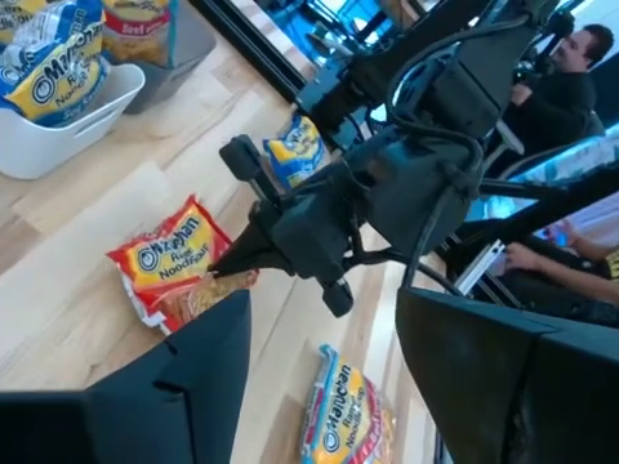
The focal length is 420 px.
camera to the surface at (x=319, y=102) distance pls
=> Approx. 70.3 cm.
camera to the surface at (x=352, y=266) distance pls
=> Approx. 32.4 cm.
camera to the surface at (x=84, y=67) distance pls
=> Approx. 32.2 cm.
camera to the surface at (x=338, y=313) distance pls
=> Approx. 37.6 cm.
camera to the surface at (x=22, y=178) distance pls
=> Approx. 34.1 cm.
camera to the surface at (x=0, y=329) distance pls
=> Approx. 27.9 cm.
